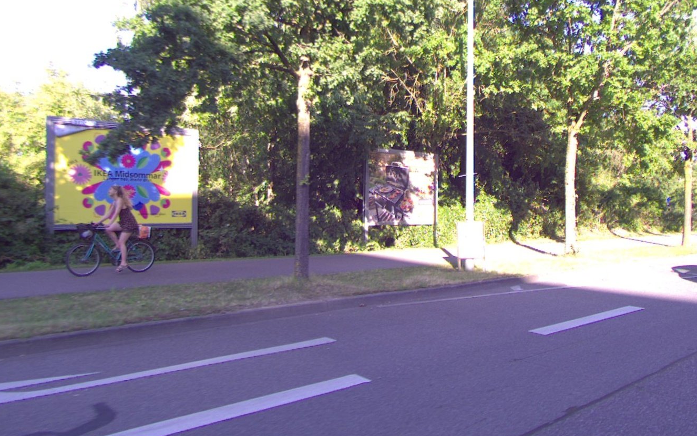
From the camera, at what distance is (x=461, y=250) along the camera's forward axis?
12.9 meters

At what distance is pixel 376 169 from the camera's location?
19.6 meters

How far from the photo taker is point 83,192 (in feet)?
46.5

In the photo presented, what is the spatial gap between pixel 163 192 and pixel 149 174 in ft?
2.10

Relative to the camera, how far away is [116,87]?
7.12 m

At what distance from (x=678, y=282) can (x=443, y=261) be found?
18.0ft

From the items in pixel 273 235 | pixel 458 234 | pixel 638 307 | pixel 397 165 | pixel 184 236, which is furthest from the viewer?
pixel 397 165

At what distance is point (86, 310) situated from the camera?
7305 millimetres

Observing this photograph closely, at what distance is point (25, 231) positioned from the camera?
42.3 ft

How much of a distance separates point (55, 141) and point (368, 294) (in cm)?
987

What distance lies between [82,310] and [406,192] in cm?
1478

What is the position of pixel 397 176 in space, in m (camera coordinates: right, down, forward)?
(1.93, -1.56, 20.32)

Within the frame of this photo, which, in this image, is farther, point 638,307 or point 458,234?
point 458,234

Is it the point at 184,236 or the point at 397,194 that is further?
the point at 397,194

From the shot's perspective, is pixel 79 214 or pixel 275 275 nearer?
pixel 275 275

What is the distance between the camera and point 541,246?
1975 cm

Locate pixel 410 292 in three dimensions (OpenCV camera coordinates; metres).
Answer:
(1.12, 1.30, 9.39)

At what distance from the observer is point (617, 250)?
18845 mm

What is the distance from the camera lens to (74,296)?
829cm

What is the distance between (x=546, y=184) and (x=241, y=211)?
1948cm

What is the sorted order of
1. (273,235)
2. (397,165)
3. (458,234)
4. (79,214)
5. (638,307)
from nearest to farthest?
(638,307) < (458,234) < (79,214) < (273,235) < (397,165)

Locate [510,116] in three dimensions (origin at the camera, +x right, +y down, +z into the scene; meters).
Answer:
(7.44, -4.48, 23.74)

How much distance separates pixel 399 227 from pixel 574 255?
22.6 feet
